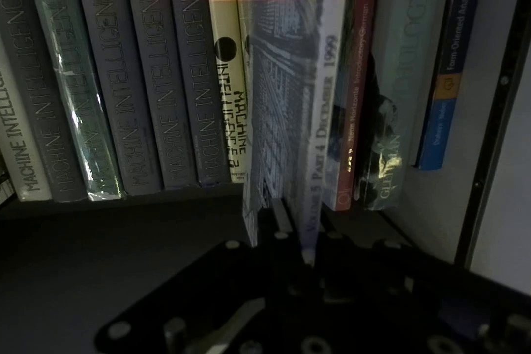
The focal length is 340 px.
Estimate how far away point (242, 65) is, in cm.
34.9
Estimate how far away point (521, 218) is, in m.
0.283
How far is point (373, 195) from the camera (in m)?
0.351
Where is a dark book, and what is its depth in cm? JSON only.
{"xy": [109, 14], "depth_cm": 31.3}
